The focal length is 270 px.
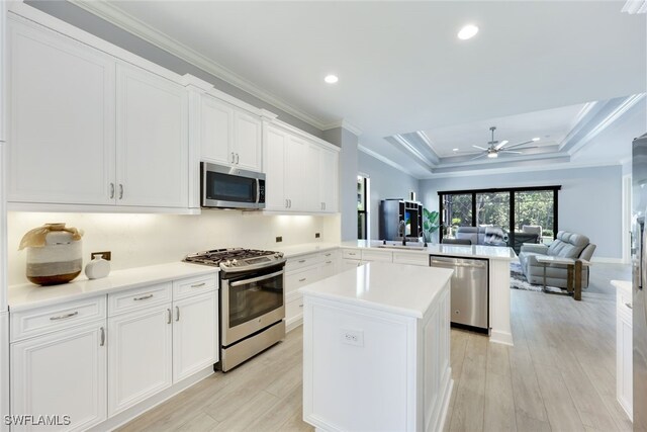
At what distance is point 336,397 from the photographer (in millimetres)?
1561

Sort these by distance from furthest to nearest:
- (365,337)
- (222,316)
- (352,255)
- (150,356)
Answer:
(352,255) → (222,316) → (150,356) → (365,337)

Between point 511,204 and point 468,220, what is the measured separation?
136 centimetres

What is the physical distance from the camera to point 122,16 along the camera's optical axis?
2.11 meters

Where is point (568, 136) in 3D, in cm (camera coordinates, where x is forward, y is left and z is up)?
(622, -569, 185)

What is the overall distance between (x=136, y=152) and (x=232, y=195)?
34.1 inches

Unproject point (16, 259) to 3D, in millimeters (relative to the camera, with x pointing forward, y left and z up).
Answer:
(1688, 1931, -274)

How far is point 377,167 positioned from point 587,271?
4.54 meters

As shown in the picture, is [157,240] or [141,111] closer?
[141,111]

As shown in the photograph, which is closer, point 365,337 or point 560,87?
point 365,337

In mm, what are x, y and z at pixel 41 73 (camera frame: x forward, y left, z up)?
(1586, 1665, 843)

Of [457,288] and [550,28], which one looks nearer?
[550,28]

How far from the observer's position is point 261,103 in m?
3.45

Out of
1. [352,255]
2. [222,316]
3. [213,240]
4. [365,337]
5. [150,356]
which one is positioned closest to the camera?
[365,337]

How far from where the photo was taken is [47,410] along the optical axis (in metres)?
1.45

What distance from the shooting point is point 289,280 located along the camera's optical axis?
10.4 ft

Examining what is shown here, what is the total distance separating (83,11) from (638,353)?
4175 mm

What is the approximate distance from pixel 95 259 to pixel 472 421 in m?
2.86

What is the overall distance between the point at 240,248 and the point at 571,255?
5729 mm

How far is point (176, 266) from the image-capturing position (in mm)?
2352

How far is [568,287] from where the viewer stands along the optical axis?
4.55 m

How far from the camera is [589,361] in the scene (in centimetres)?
252

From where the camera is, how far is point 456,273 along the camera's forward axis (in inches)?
129
